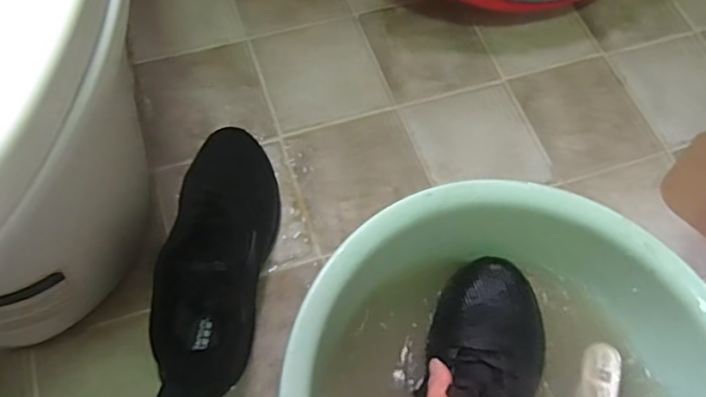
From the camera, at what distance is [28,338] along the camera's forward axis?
1.795 feet

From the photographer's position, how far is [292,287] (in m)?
0.636

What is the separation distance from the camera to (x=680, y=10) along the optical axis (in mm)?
851

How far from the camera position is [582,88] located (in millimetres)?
787

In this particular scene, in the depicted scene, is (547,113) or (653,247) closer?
(653,247)

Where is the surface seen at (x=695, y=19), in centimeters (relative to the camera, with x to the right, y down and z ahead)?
(48.3, -25.6, 85.0)

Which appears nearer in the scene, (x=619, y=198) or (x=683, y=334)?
(x=683, y=334)

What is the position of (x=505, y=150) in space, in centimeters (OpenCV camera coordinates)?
(18.5, -6.0, 73.4)

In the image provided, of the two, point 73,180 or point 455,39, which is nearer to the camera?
point 73,180

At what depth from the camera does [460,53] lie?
77.6 centimetres

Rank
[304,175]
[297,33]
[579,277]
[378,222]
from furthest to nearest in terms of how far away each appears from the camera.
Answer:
[297,33]
[304,175]
[579,277]
[378,222]

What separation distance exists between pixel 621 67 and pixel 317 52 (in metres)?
0.405

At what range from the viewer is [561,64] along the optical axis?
790mm

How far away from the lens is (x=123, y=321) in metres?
0.595

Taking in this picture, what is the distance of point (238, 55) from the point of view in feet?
2.391

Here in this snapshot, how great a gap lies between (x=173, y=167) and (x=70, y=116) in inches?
16.80

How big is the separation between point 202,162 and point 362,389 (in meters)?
0.286

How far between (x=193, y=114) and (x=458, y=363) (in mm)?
407

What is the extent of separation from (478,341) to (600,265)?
143 millimetres

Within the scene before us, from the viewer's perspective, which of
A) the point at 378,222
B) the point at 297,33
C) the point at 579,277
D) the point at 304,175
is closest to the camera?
the point at 378,222

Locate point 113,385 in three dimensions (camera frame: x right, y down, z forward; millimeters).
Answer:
(-234, 180, 574)

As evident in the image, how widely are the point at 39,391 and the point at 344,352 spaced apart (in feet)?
0.974

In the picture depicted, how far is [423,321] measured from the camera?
0.592 meters
